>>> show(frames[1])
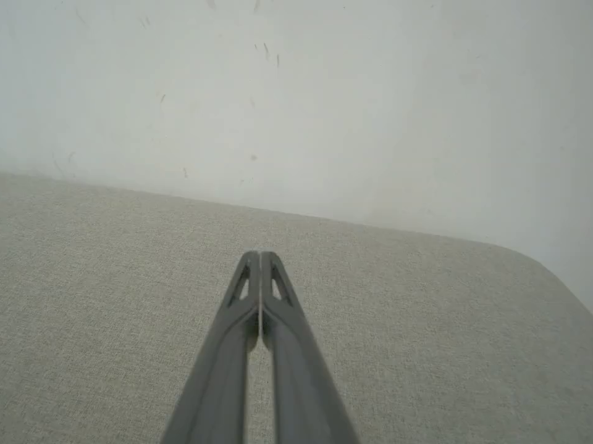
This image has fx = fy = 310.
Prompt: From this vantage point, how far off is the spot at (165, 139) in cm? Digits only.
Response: 51.2

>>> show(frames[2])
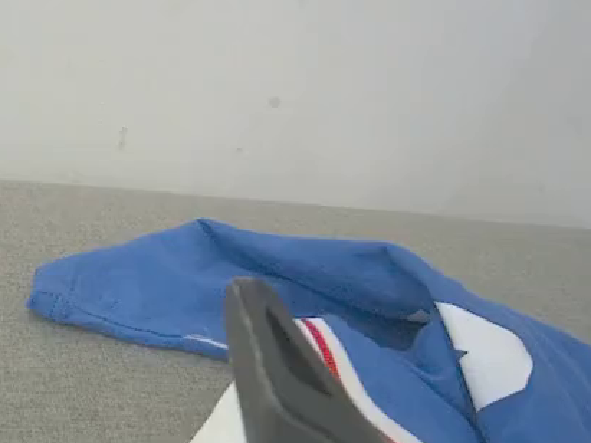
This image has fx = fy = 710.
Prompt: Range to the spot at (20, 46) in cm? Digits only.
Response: 51.1

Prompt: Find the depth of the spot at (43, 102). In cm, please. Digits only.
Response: 54.4

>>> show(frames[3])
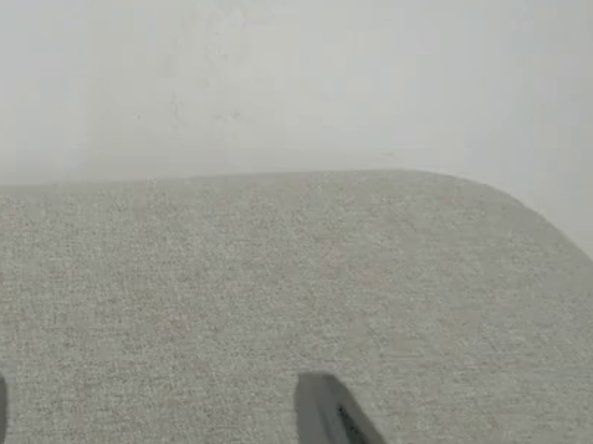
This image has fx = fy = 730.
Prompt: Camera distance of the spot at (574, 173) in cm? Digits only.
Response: 62.6

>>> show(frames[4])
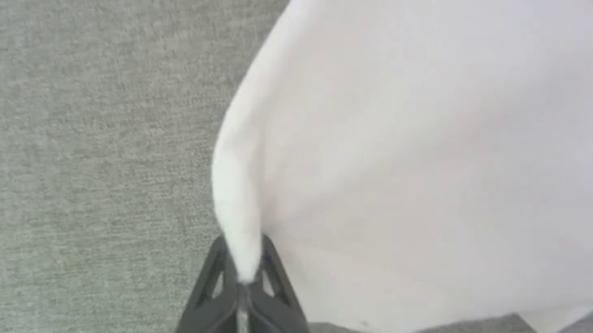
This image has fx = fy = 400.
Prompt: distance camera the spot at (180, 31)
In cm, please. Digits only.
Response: 11.9

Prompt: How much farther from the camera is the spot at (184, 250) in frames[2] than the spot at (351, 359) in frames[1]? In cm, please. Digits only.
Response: 10.7

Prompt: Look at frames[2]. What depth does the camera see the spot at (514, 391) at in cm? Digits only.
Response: 27.3

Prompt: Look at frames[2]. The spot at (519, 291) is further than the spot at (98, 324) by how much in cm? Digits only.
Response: 18.4

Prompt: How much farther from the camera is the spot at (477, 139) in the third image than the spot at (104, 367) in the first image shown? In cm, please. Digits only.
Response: 36.6

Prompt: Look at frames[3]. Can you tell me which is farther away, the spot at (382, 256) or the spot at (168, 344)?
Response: spot at (382, 256)

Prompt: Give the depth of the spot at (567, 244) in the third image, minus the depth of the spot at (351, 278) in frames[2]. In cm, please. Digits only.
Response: 7.5

